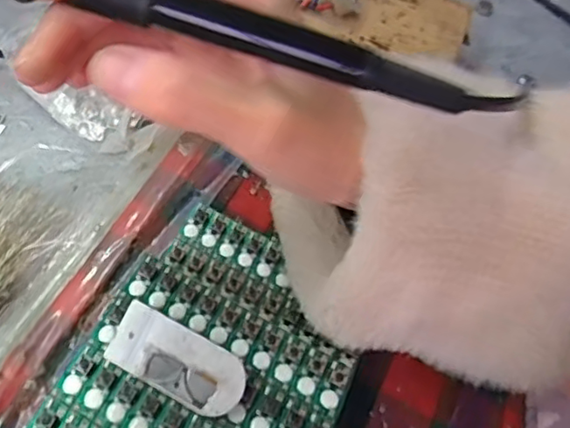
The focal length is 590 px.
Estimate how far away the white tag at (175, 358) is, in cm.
21.6
